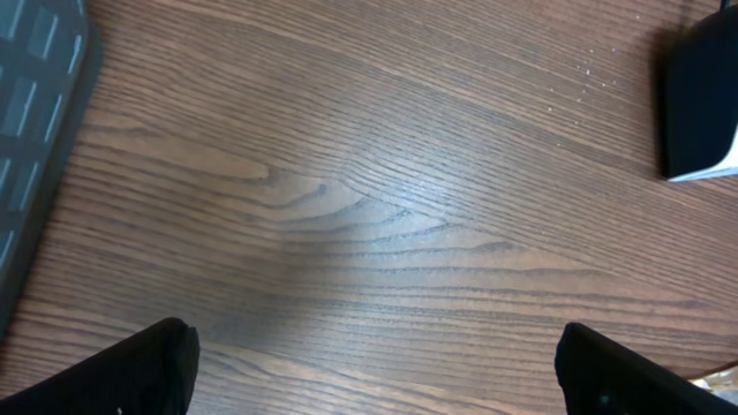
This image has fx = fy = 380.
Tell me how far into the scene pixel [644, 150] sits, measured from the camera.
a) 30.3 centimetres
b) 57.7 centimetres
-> a) 30.3 centimetres
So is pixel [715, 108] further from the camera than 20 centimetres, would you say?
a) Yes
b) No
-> a) Yes
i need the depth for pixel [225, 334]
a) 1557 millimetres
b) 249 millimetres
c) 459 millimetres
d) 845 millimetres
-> b) 249 millimetres
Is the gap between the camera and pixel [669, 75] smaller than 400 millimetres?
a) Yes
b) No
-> a) Yes
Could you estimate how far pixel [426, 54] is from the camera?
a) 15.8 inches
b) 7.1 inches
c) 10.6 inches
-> c) 10.6 inches
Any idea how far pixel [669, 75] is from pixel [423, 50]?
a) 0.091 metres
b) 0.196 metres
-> b) 0.196 metres
